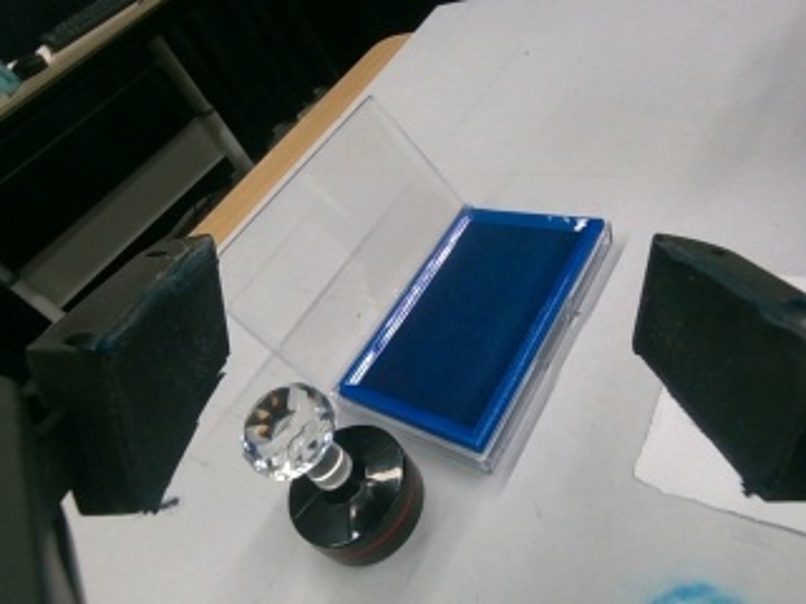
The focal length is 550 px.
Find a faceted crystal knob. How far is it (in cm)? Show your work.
Location: (290, 449)
Opposite edges: (245, 457), (334, 428)
Size in pixels = √((334 - 245)² + (457 - 428)²) = 94 px
True size ≈ 3.1 cm
Distance from the camera = focal length · true size / size in pixels = 550 · 3.1 / 94 = 18.1 cm
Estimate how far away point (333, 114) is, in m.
0.56
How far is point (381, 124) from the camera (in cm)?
29.6
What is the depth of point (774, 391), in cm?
7.3
